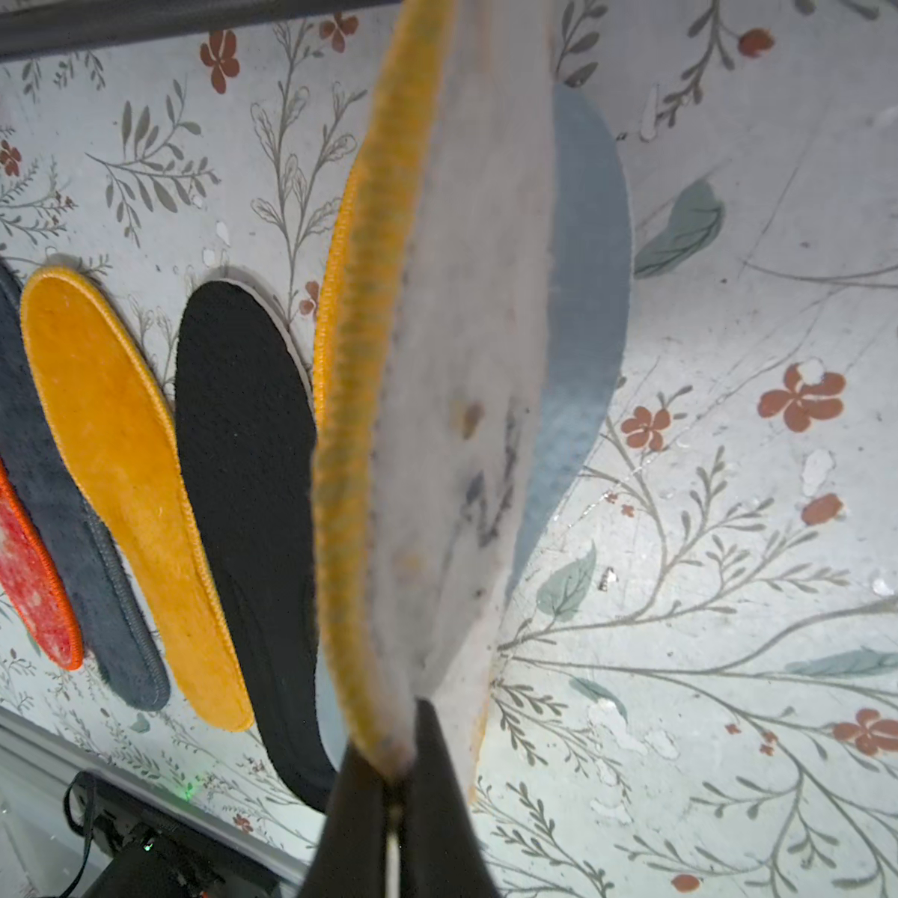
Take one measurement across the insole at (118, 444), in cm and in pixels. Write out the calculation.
Physical size ≈ 24.7 cm
Edges: (50, 267), (228, 729)
Size in the image = √((228 − 50)² + (729 − 267)²) = 495 px
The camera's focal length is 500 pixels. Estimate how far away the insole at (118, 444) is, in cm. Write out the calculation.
Distance = focal length × physical size ÷ size in the image = 500 × 24.7 ÷ 495 = 24.9 cm
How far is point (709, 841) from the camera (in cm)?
17.7
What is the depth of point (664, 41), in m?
0.12
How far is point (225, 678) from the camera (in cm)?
27.5
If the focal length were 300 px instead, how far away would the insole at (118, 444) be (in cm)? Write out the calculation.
Distance = focal length × physical size ÷ size in the image = 300 × 24.7 ÷ 495 = 15.0 cm
